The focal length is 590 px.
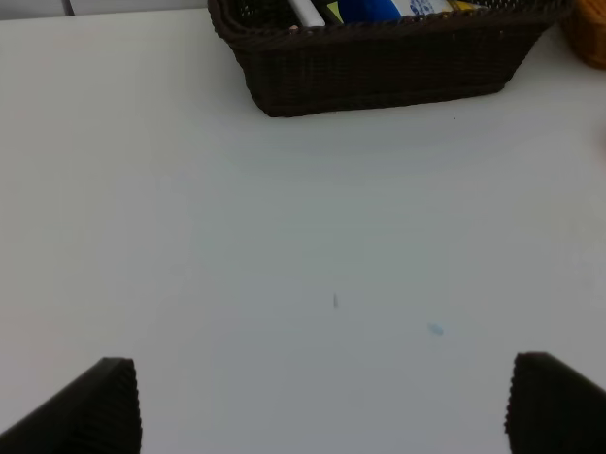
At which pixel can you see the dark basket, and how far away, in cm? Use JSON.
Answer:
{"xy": [380, 68], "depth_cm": 50.7}

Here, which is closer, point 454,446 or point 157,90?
point 454,446

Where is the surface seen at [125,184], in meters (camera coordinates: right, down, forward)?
(-0.149, -0.035, 0.498)

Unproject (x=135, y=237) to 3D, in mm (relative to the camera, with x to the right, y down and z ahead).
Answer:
(-132, 8, 466)

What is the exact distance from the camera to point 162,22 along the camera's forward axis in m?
0.630

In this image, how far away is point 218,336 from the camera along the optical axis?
1.363 ft

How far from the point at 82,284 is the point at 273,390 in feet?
0.542

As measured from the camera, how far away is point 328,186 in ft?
1.636

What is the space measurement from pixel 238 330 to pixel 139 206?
0.143 meters

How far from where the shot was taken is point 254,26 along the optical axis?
24.08 inches

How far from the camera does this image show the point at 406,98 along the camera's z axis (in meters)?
0.547

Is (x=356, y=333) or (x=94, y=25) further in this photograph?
(x=94, y=25)

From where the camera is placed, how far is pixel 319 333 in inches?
16.44

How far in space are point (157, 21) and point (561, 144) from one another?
16.65 inches

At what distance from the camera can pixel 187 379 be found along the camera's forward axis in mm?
397

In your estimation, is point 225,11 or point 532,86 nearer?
point 225,11

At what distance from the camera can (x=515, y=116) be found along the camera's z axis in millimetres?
551

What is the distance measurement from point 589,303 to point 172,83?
412 mm
